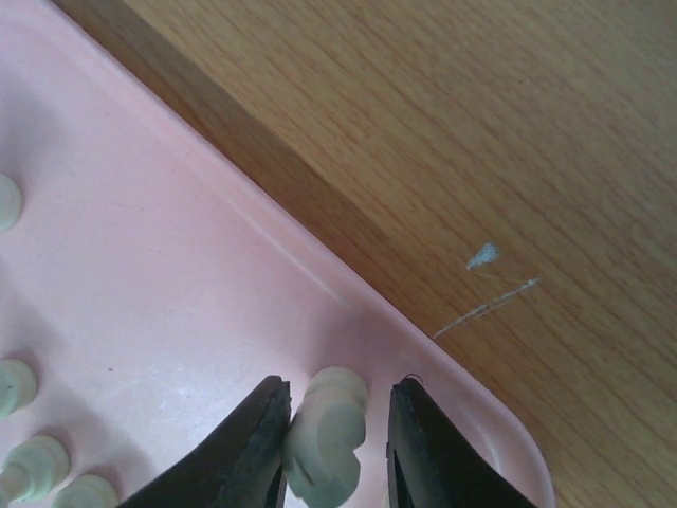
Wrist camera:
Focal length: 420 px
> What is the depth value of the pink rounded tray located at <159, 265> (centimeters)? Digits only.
11.2
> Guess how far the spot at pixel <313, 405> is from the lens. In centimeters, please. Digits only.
8.6
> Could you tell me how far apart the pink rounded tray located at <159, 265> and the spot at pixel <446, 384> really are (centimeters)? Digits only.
8.1
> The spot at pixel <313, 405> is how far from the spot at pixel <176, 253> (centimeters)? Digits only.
5.6
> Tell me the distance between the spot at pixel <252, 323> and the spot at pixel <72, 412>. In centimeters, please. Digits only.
6.2
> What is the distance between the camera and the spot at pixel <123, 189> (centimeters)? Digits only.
11.2
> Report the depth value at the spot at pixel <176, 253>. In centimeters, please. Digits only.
11.1
